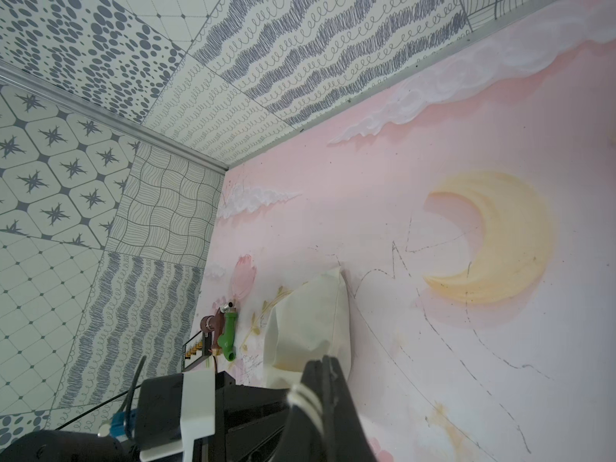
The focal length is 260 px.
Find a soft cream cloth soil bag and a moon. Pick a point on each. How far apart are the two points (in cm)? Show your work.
Soft cream cloth soil bag: at (308, 332), depth ≈ 37.4 cm
Moon: at (513, 255), depth ≈ 27.4 cm
Gap in the image plane ≈ 25.0 cm
Depth gap = 37.4 − 27.4 = 10.0 cm
Straight-line distance = √(gap in the image plane² + depth gap²) = √(25.0² + 10.0²) = 26.9 cm
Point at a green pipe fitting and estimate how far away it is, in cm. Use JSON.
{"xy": [226, 339], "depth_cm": 59.3}
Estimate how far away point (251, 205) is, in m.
0.716
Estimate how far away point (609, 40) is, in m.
0.263
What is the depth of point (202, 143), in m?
0.816
